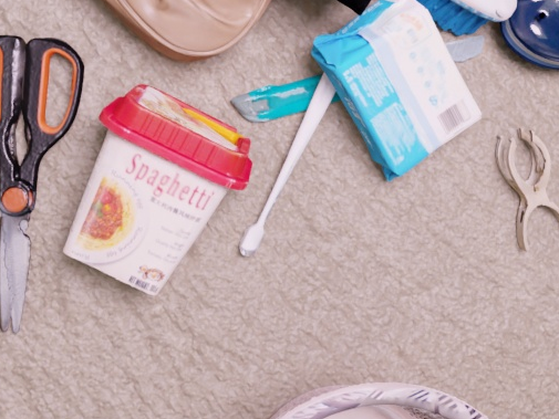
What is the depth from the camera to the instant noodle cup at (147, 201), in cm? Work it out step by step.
Edge pixels: (194, 107), (109, 276)
True size parallel to the image plane ~ 14.2 cm
Size in the image = sqrt((194 - 109)**2 + (276 - 107)**2) = 189 px
Focal length ~ 1020 px
Distance from the camera = focal length * true size / size in the image = 1020 * 14.2 / 189 = 76.6 cm
